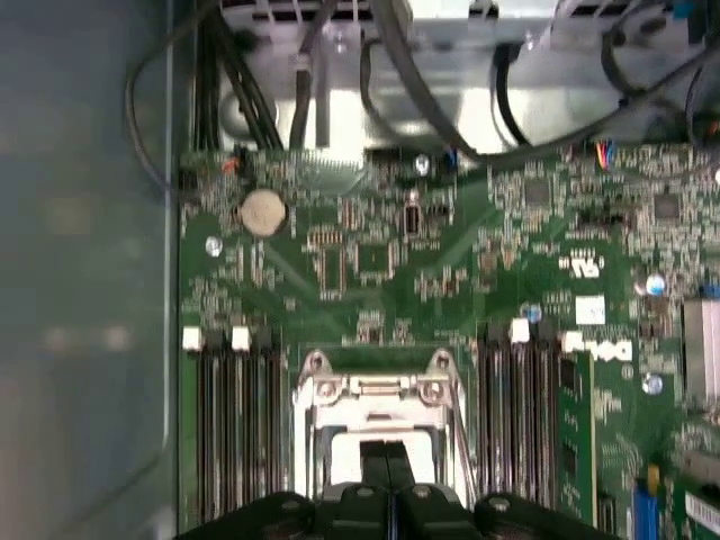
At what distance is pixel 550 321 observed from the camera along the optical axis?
0.18m

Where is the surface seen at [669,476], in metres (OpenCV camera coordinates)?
(0.126, 0.081, 0.178)

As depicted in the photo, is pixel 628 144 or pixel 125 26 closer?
pixel 125 26

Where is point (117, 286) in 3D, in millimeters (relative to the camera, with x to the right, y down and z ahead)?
(-86, 4, 158)

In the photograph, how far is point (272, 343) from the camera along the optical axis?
7.49 inches

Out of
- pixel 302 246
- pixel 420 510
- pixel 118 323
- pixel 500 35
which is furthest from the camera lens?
pixel 302 246

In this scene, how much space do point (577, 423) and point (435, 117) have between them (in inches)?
5.07

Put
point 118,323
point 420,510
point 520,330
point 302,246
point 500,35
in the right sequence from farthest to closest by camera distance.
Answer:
1. point 302,246
2. point 520,330
3. point 118,323
4. point 500,35
5. point 420,510

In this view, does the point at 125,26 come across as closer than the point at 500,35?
No

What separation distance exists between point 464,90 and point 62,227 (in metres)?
0.18

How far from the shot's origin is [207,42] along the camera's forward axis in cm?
21.6

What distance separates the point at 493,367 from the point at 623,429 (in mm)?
65

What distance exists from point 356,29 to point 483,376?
0.17 meters

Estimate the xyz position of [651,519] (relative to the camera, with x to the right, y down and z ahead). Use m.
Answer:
(0.123, 0.102, 0.184)

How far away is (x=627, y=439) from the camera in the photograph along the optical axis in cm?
19.5

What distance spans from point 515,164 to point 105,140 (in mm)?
164

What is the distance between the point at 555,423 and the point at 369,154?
0.470 ft

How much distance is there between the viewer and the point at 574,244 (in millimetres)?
199

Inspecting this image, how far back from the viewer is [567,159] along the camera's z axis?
7.89 inches

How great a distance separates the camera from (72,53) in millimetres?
134

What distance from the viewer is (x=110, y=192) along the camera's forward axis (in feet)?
0.50

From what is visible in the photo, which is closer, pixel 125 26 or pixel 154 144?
pixel 125 26

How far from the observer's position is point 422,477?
188 millimetres
